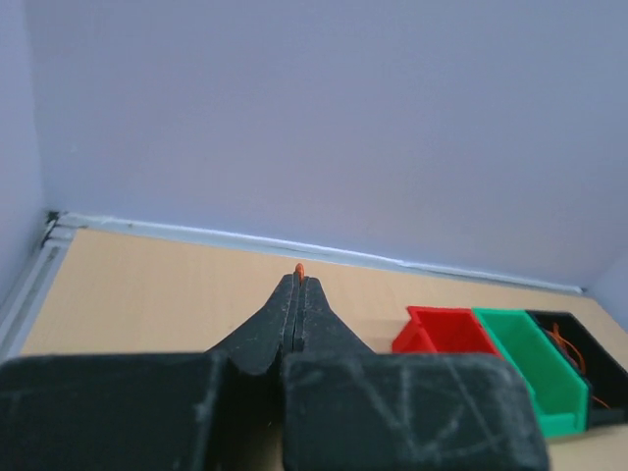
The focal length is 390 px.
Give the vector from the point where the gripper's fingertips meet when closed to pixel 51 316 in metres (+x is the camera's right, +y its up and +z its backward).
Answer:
(-0.294, -0.069, -0.280)

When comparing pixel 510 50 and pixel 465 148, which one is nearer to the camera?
pixel 510 50

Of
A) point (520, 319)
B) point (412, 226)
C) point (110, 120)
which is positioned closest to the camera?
point (110, 120)

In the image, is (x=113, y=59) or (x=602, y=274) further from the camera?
(x=602, y=274)

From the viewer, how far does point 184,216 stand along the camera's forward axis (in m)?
0.62

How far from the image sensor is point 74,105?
486 mm

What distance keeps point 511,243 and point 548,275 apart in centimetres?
18.5

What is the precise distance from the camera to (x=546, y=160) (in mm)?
673

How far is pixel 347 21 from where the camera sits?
47.4 centimetres

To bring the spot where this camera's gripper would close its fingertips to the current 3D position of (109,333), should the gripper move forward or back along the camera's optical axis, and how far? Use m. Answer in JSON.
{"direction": "forward", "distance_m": 0.287}

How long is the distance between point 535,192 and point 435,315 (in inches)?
13.94

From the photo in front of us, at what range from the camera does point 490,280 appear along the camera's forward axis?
33.39 inches

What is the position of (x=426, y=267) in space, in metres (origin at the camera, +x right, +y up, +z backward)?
(0.226, -0.054, -0.792)

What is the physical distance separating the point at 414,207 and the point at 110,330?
513mm

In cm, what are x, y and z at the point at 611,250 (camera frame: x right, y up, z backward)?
(68.6, -2.3, -88.3)

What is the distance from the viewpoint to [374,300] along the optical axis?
0.64 metres

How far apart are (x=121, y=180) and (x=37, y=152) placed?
10.5 cm

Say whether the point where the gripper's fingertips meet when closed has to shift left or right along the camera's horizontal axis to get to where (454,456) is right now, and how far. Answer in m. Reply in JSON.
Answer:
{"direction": "right", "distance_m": 0.016}

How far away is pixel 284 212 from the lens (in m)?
0.65

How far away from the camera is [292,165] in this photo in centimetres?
59.6

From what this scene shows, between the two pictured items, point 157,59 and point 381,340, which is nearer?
point 157,59

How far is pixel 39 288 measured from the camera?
1.515ft

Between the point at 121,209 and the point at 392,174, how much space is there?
0.44 meters

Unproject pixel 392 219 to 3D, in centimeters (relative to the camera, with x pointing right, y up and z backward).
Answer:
(14.0, 4.0, -70.5)

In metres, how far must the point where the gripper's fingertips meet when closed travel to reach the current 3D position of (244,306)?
0.41

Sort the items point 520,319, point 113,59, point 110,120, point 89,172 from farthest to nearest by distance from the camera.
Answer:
1. point 520,319
2. point 89,172
3. point 110,120
4. point 113,59

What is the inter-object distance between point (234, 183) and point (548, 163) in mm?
550
